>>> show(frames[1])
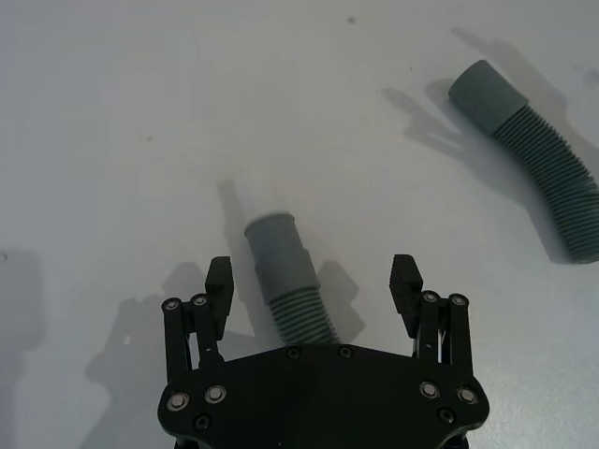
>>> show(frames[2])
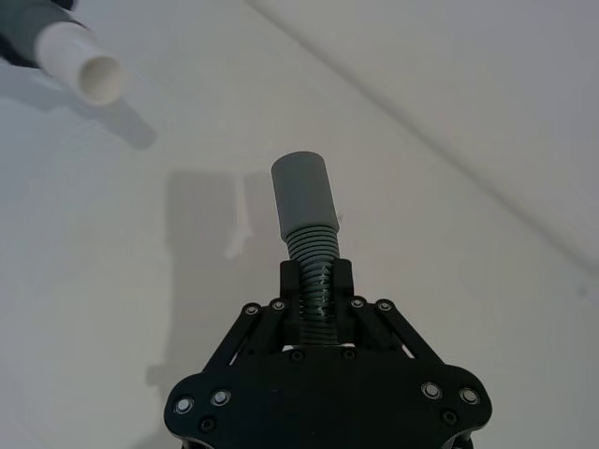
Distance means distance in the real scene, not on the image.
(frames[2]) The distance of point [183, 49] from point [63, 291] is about 10.0 in.
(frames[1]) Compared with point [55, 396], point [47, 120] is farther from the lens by 1.6 in.
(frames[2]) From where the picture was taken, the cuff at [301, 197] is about 7.0 in away.
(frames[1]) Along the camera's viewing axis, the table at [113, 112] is 8.1 in out.
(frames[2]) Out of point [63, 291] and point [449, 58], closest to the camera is point [63, 291].
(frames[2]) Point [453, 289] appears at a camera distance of 12.8 in.
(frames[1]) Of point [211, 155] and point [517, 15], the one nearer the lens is point [211, 155].
